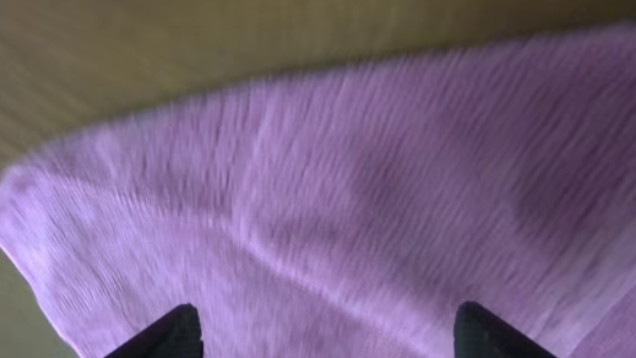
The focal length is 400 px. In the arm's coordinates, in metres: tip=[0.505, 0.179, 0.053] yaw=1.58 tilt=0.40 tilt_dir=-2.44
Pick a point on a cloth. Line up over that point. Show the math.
Cloth: pixel (324, 202)
Where the gripper would land: (364, 261)
Offset right in the image ≈ -0.016 m
Offset up in the image ≈ 0.022 m
Image right, in the arm's axes = (cos(yaw), sin(yaw)) = (cos(1.58), sin(1.58)) = (-0.009, 1.000)
Image up, in the arm's axes = (-sin(yaw), cos(yaw)) = (-1.000, -0.009)
Move = offset right × image right + offset up × image up = -0.016 × (-0.009, 1.000) + 0.022 × (-1.000, -0.009) = (-0.022, -0.016) m
Target = tip + move = (0.505, 0.179) + (-0.022, -0.016) = (0.483, 0.163) m
Length of the move = √((-0.022)² + (-0.016)²) = 0.027 m
Lined up already (within 0.02 m)? 0.027 ≥ 0.02, so no
